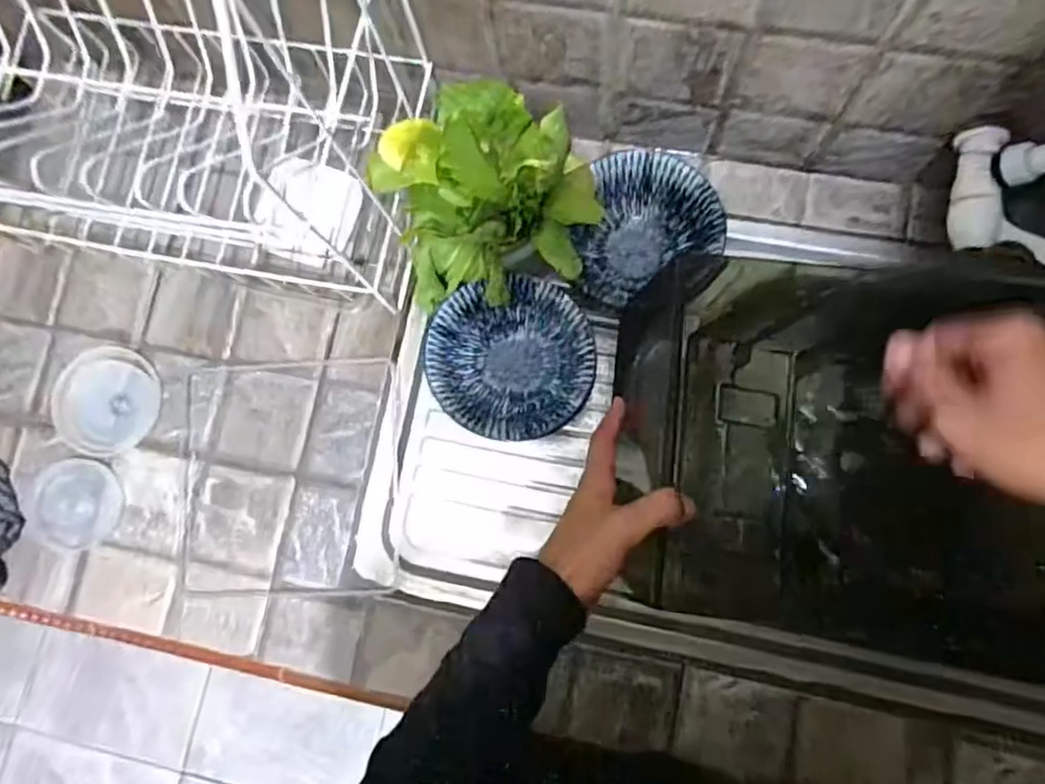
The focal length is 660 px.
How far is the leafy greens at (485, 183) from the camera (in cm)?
52.3
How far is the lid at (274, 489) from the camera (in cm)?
65.6
